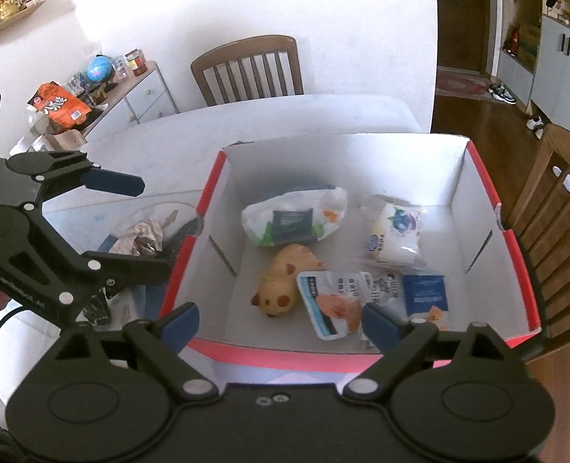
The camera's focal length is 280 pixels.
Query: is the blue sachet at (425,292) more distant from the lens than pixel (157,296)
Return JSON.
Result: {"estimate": false}
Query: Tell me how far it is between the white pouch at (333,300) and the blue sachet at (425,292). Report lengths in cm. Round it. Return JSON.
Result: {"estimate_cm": 9}
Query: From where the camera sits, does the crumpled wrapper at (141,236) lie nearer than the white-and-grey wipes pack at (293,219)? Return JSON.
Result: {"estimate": false}
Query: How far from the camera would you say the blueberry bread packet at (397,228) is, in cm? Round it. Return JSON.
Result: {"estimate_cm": 25}
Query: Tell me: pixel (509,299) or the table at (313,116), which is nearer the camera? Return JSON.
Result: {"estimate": "pixel (509,299)"}
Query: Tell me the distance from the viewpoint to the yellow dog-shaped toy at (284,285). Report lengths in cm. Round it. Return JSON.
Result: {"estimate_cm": 24}
